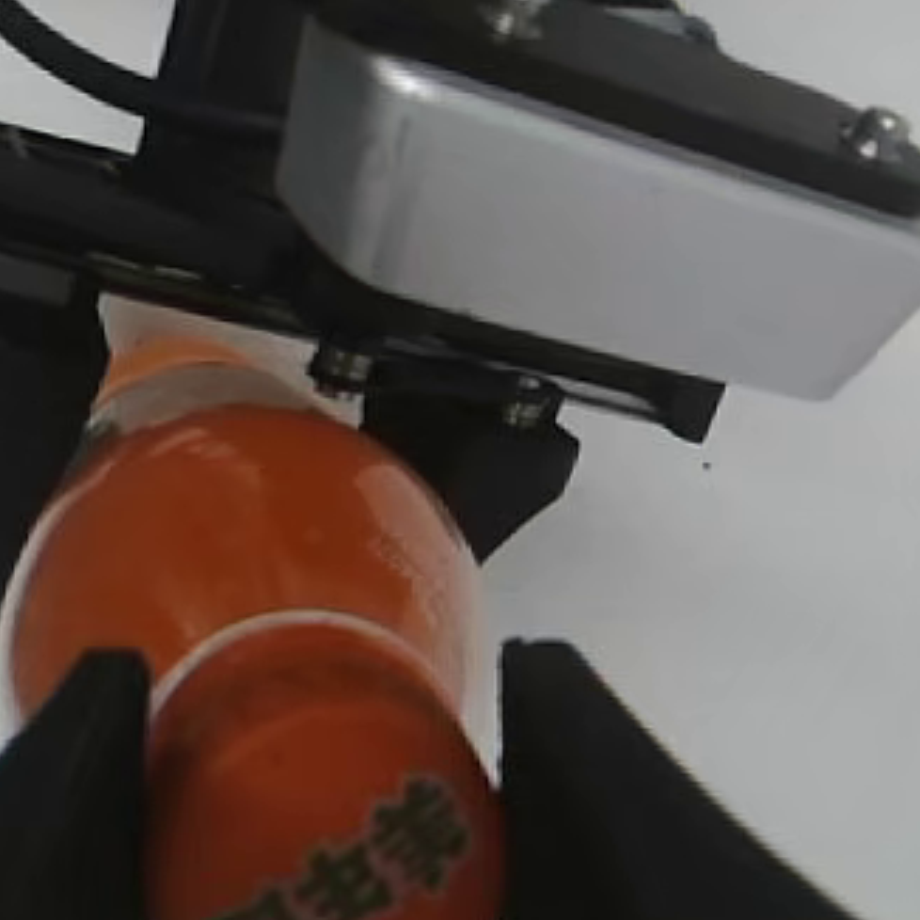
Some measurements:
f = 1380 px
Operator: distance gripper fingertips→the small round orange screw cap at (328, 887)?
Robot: around 0.02 metres
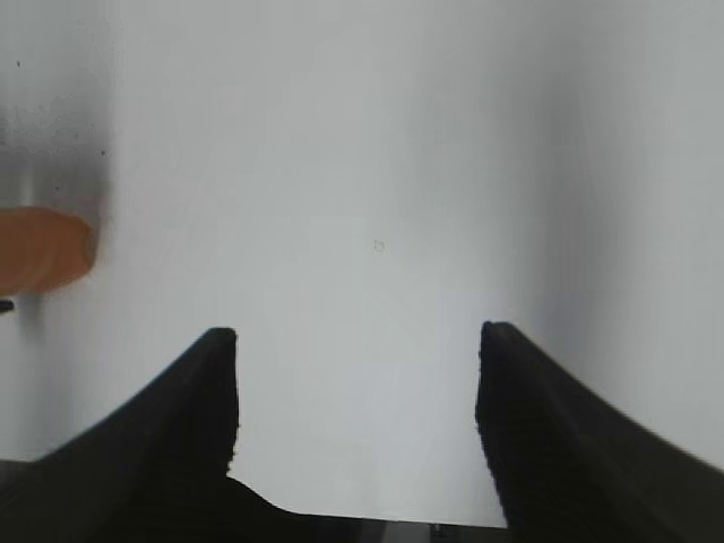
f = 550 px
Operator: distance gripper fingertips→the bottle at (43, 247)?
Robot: around 0.32 metres
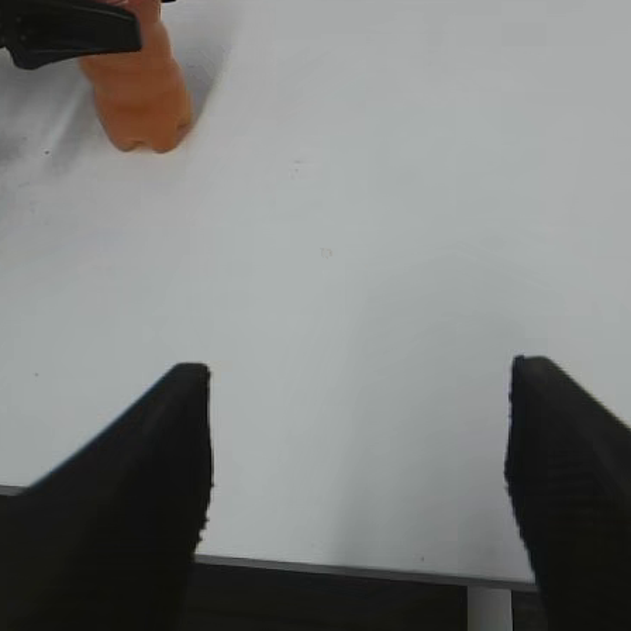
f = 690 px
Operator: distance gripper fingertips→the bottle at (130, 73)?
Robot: around 0.38 metres
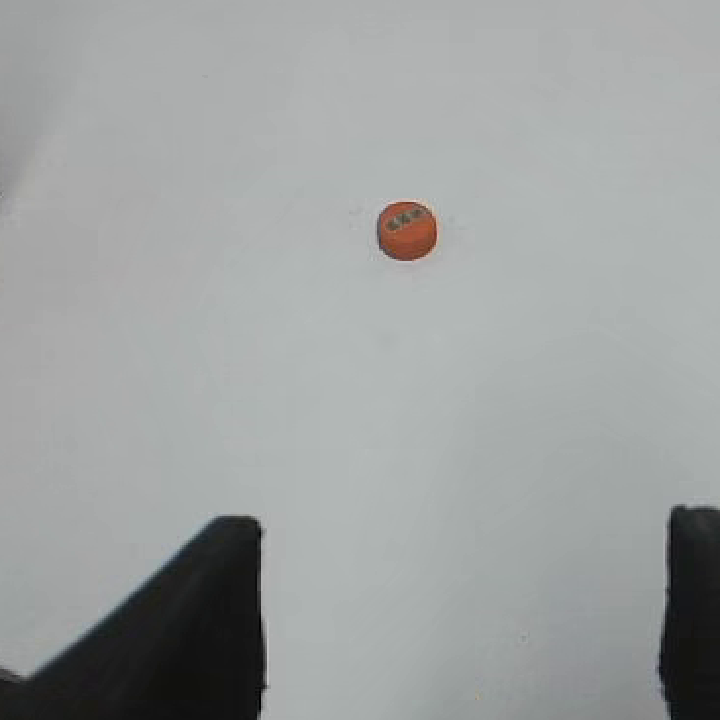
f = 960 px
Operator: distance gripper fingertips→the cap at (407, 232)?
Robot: around 0.35 metres
